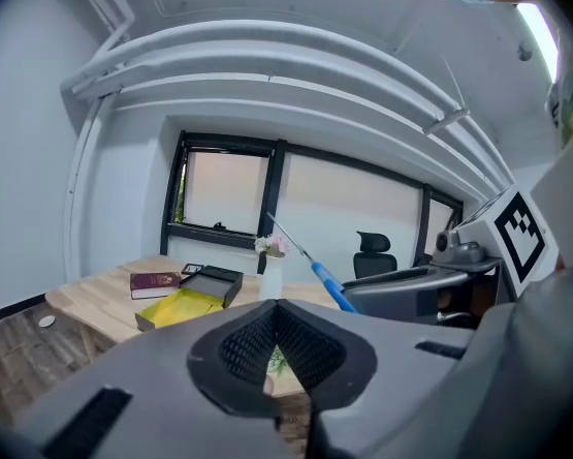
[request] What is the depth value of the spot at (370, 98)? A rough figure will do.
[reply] The depth is 810 millimeters.
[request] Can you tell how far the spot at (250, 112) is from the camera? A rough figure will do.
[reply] About 930 millimeters.
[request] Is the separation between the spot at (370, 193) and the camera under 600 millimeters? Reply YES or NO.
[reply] NO.
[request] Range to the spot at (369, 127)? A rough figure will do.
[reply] Looks like 1053 millimeters.
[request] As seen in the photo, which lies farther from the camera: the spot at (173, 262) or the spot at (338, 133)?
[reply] That would be the spot at (338, 133).
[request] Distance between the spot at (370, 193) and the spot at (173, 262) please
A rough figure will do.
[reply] Just about 1750 millimeters.
